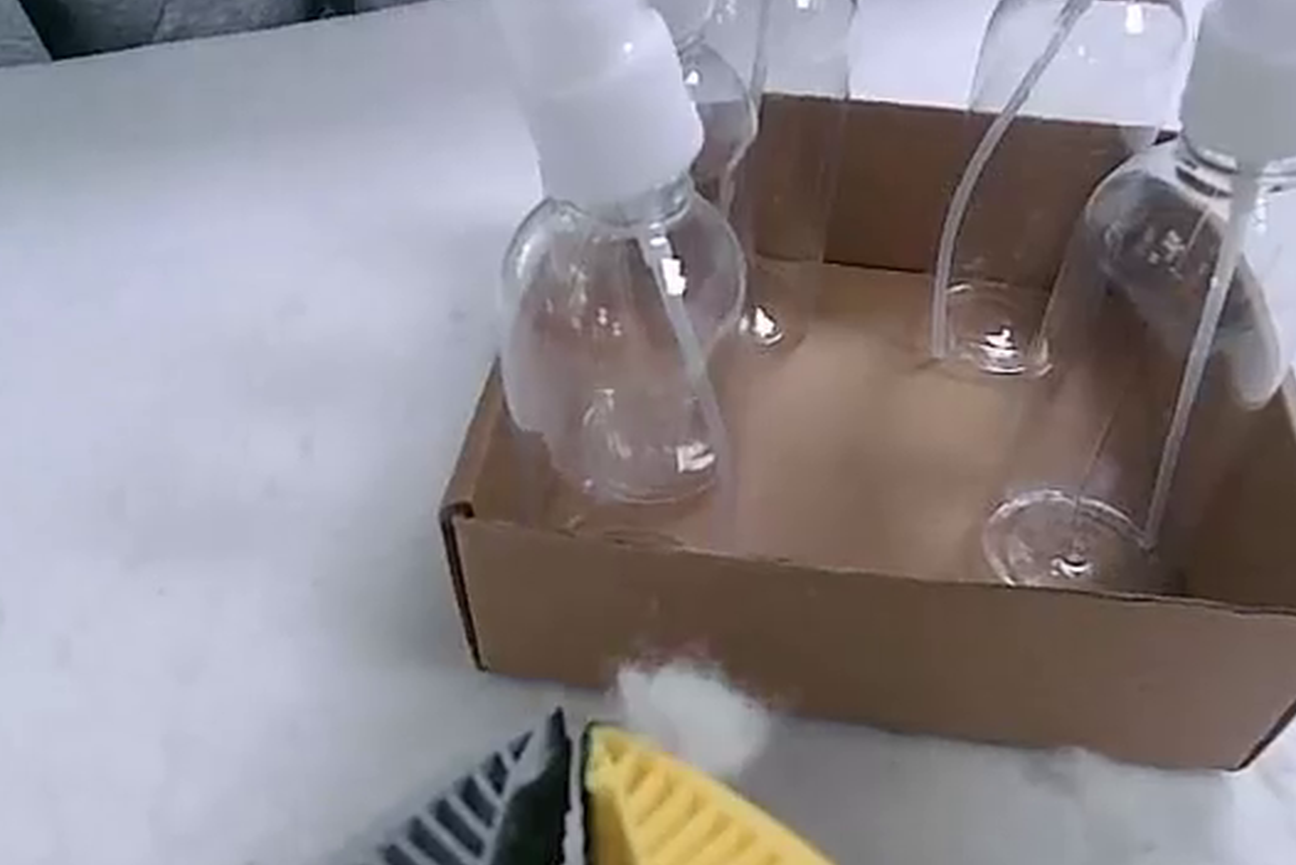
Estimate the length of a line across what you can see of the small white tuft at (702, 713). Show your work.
True size ≈ 3.2 cm
Edges: (622, 668), (764, 749)
Size in pixels = √((764 - 622)² + (749 - 668)²) = 163 px
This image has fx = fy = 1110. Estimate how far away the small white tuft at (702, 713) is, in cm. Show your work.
Distance from the camera = focal length × true size / size in pixels = 1110 × 3.2 / 163 = 21.8 cm
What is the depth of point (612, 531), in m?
0.206
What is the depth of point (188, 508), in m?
0.261
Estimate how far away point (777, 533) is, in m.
0.256
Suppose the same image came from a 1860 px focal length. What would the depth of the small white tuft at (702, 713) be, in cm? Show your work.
Distance from the camera = focal length × true size / size in pixels = 1860 × 3.2 / 163 = 36.5 cm
